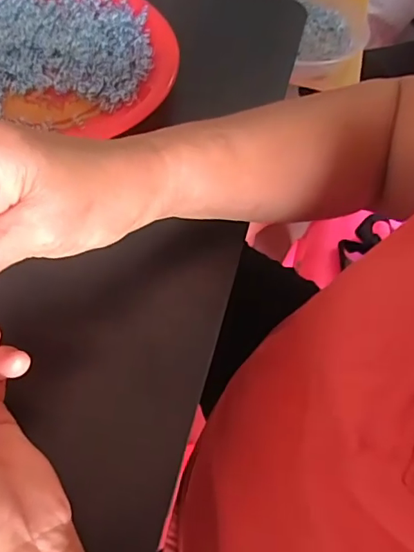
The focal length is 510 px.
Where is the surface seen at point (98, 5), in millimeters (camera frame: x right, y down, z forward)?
(-106, -255, 462)

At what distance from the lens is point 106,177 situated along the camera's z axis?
21.9 cm

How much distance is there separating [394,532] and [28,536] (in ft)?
0.444

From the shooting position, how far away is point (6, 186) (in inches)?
7.60

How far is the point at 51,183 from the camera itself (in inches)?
7.85

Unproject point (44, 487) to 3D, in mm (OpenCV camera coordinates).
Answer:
(-70, 88, 203)

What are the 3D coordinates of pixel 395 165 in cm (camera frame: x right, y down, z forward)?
(11.5, -7.2, 34.5)

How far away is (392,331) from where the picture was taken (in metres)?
0.259

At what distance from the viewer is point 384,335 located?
0.260 metres

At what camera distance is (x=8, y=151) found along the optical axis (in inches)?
7.45

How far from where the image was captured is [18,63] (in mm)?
404

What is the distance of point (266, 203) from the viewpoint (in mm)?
323

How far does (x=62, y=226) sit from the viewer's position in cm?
20.7

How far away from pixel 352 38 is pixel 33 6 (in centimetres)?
57.4
